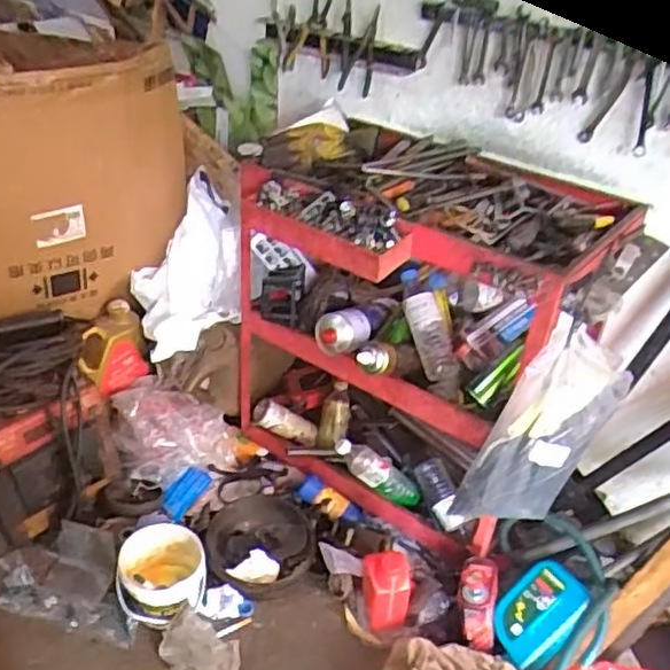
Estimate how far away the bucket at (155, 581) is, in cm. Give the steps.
Endpoints: (161, 522), (161, 627)
Real span ≈ 21.2 cm
Span in the image = 627 - 522 = 105 px
Focal length ≈ 740 px
Depth = focal length × real span / span in the image = 740 × 21.2 / 105 = 149.4 cm
